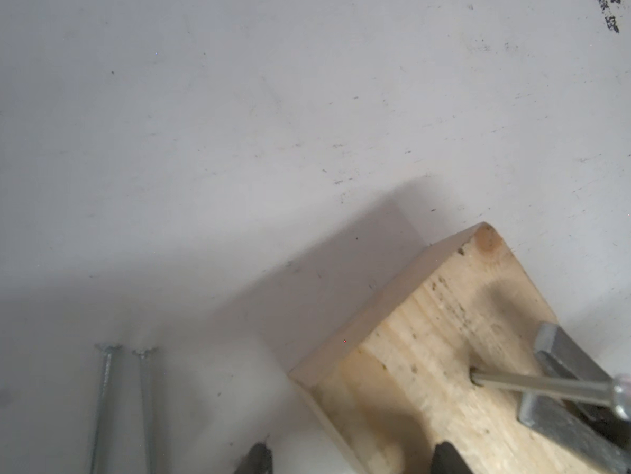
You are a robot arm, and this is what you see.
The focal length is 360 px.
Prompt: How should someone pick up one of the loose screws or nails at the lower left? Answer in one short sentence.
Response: Pinch it gently by the shaft, keeping clear of its tip in case it is sharp.

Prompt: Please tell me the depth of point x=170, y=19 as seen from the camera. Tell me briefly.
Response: Close to 15.1 centimeters.

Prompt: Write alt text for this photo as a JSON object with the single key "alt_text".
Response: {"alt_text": "A light wooden block with a metal rod standing on it and a grey metal piece beside the rod, on a white surface near two thin metal fasteners."}

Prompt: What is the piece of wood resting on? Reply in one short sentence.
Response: The piece of wood is resting on a flat white surface.

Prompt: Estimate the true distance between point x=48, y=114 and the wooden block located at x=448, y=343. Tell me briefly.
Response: It comes to 14.9 centimeters.

